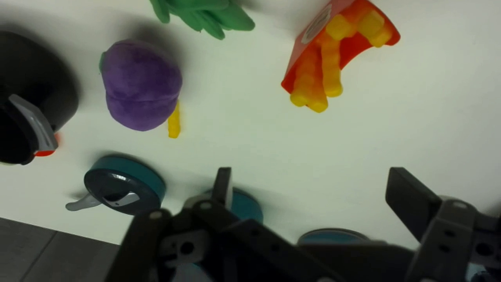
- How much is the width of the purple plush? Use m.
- 0.064 m.
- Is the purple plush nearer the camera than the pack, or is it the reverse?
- The pack.
